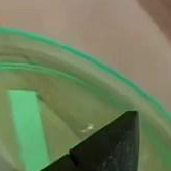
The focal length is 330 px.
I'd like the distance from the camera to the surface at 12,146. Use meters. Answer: Approximately 0.143 meters.
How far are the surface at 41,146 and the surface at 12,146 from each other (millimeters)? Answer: Roughly 13 millimeters.
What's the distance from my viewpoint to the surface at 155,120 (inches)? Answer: I'd say 4.4 inches.
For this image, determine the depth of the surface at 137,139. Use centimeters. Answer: Roughly 9.9 centimeters.
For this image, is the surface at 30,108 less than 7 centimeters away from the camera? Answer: nope
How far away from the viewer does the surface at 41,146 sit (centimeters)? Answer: I'd estimate 13.7 centimeters.
